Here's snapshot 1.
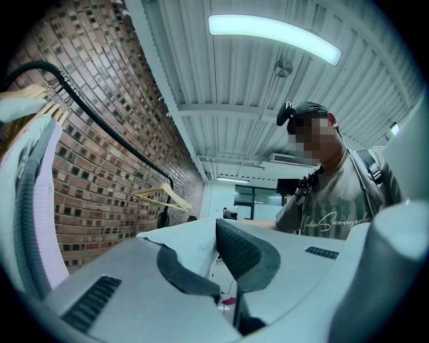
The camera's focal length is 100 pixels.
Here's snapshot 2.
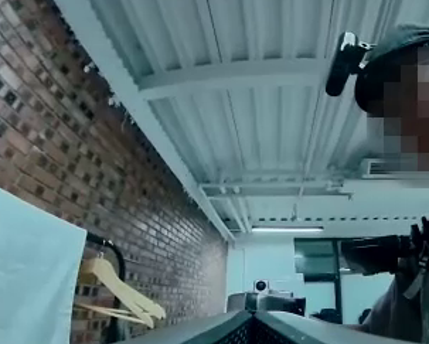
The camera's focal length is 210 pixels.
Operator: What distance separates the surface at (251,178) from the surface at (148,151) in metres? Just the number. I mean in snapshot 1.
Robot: 4.26
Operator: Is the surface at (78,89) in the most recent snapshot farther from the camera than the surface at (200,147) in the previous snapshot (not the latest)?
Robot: no
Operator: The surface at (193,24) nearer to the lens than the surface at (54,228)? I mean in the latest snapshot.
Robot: no
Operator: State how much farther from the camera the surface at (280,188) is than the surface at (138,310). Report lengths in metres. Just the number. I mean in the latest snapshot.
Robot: 2.27
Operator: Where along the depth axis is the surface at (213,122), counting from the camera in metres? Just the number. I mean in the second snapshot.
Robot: 2.12
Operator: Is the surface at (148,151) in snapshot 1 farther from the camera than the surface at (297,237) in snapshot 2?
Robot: no
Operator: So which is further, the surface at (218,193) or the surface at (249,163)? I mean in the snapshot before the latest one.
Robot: surface at (218,193)
